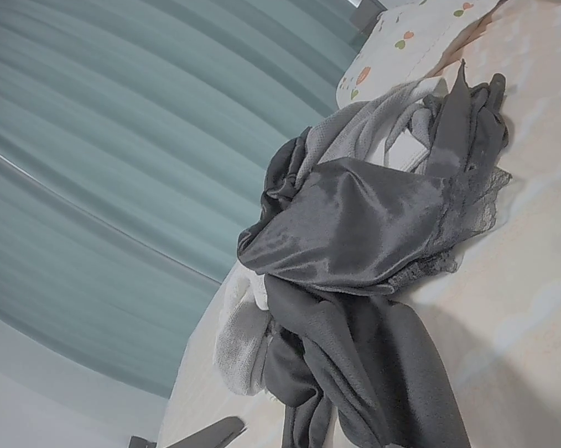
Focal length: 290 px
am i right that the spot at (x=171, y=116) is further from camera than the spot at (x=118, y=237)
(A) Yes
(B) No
B
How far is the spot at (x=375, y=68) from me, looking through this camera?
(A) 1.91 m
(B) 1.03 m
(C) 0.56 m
C
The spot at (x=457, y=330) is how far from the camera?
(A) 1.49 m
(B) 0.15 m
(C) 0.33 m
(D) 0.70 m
B
